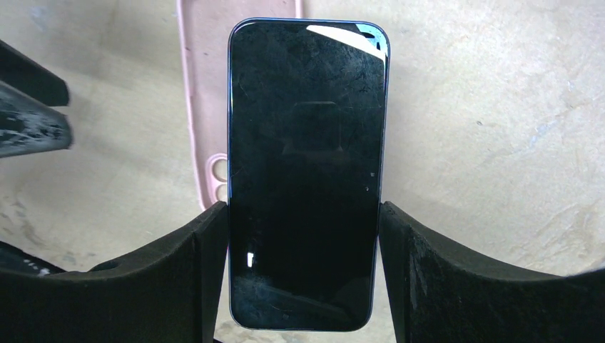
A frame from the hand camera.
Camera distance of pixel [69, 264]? 24.6 centimetres.
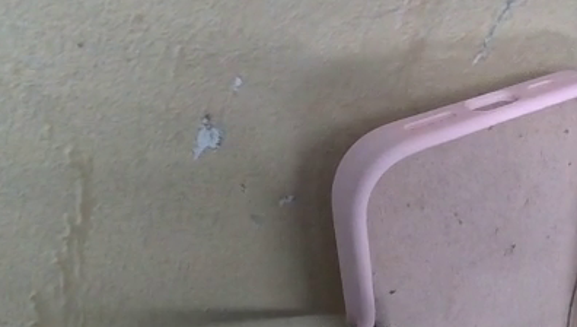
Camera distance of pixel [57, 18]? 11.7 centimetres.
